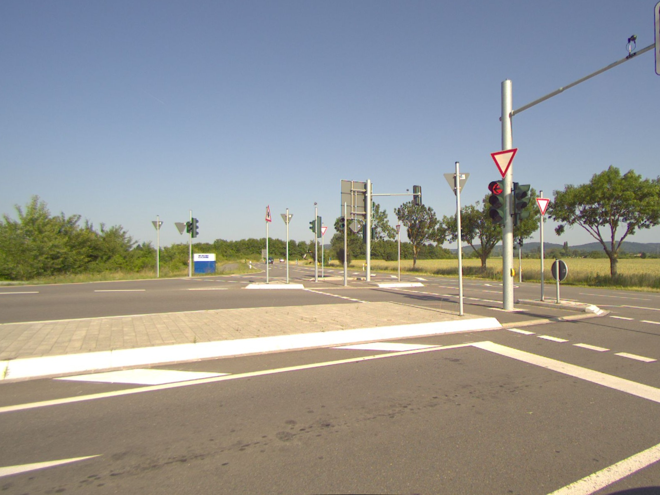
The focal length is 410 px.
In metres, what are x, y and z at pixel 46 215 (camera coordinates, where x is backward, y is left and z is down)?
(-33.00, 21.76, -2.38)

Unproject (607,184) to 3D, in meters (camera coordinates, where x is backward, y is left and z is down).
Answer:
(-30.03, -21.49, -4.71)

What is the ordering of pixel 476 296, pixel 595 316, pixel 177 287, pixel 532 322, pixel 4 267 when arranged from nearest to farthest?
pixel 532 322, pixel 595 316, pixel 476 296, pixel 177 287, pixel 4 267

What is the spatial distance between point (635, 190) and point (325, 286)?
1100 inches

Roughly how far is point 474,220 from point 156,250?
36874 millimetres

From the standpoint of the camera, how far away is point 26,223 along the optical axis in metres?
28.5

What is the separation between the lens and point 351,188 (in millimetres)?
25117

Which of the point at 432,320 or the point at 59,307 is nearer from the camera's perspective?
the point at 432,320

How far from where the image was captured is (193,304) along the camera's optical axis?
10.7 metres

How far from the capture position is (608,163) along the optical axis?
31.6 m

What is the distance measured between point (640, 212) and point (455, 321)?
33.5m

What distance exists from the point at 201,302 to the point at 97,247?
98.4 ft

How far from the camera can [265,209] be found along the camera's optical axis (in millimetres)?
18053

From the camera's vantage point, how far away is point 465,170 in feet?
28.8

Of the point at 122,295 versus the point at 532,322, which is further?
the point at 122,295

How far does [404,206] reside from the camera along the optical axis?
5730 centimetres

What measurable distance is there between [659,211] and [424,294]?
2883 cm

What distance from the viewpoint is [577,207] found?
3372cm

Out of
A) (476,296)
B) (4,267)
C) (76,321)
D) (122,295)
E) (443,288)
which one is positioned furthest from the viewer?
(4,267)

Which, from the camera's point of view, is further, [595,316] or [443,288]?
[443,288]

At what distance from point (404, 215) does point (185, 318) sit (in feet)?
182

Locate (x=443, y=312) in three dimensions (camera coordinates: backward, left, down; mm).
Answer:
(-8580, -2457, 1350)

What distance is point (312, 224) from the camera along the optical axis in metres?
22.5
